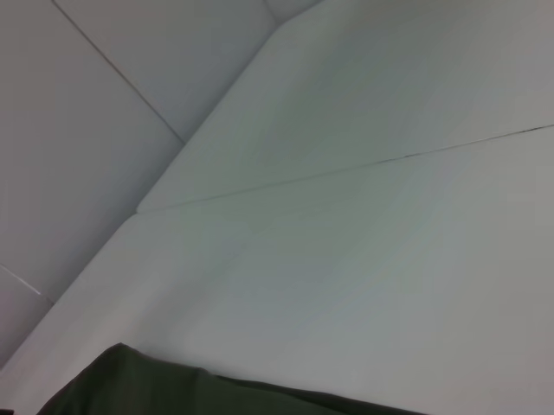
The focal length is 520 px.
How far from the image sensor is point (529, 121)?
425 mm

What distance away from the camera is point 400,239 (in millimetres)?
421

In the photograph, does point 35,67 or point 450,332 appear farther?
point 35,67

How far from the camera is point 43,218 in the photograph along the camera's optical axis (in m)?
0.900

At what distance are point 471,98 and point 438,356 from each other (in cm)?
28.0

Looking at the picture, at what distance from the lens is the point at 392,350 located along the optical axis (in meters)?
0.348

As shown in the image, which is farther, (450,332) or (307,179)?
(307,179)

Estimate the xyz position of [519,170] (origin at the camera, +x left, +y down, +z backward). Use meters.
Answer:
(-0.176, -0.029, -0.392)

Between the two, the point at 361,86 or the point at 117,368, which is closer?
the point at 117,368

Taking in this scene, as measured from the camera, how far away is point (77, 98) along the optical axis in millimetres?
938

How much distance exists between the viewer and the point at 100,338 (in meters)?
0.649

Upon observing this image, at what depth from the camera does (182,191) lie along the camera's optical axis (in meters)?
0.849

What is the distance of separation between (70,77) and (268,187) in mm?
498

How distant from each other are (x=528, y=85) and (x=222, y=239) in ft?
1.186

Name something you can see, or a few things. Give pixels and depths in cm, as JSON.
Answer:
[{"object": "shirt", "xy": [174, 393], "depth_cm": 44.5}]

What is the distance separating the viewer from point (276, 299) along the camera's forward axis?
47.1cm

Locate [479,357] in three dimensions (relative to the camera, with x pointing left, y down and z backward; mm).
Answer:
(-114, 85, -305)

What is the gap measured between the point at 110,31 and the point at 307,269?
720 millimetres
